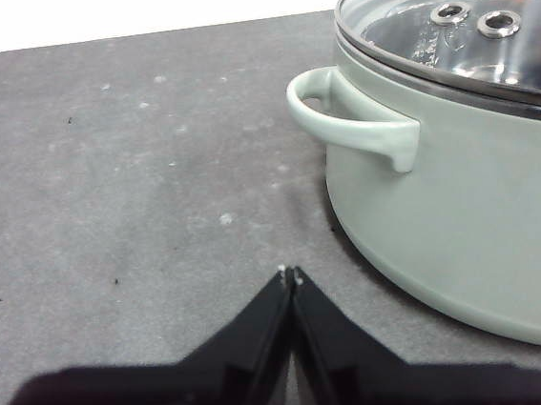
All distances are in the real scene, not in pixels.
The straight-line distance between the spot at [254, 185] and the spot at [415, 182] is 18cm.
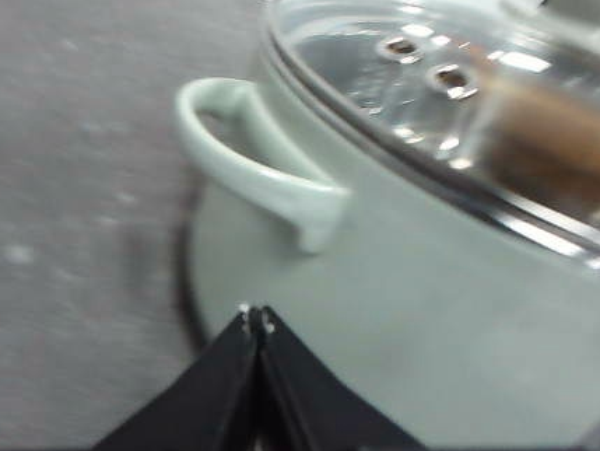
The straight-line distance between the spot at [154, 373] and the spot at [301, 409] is 19cm.
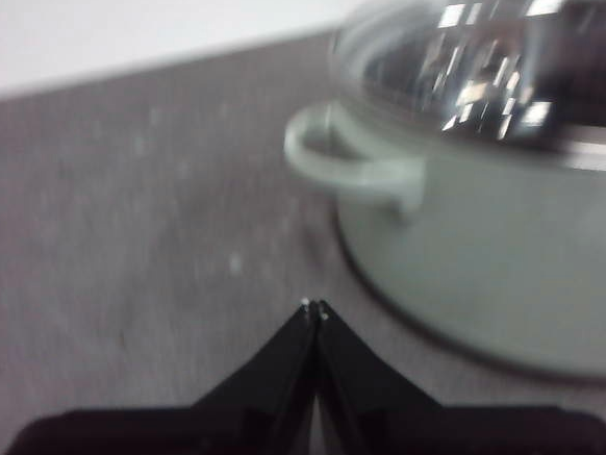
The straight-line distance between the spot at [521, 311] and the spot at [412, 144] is 9cm.
